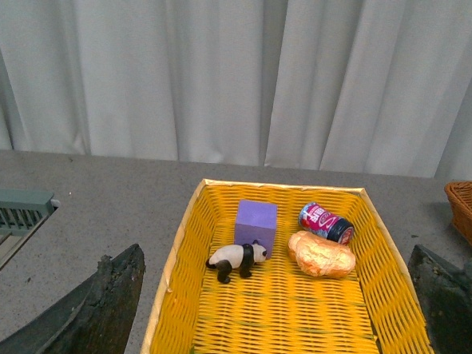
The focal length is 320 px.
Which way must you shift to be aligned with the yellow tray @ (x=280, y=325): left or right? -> right
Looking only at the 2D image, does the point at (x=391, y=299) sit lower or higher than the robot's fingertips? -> lower
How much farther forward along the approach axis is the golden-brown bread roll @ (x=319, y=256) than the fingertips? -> 9.8 in
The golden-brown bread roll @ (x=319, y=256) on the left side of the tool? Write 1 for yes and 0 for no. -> 0
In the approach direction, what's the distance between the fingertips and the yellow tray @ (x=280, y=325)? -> 7.0 in
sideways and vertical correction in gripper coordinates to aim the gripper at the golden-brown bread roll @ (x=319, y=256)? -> 3.6 in to the right; 8.4 in down
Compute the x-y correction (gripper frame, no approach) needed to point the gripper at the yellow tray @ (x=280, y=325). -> 1.4 in to the right; 10.4 in down
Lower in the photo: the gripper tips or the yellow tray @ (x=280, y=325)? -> the yellow tray @ (x=280, y=325)
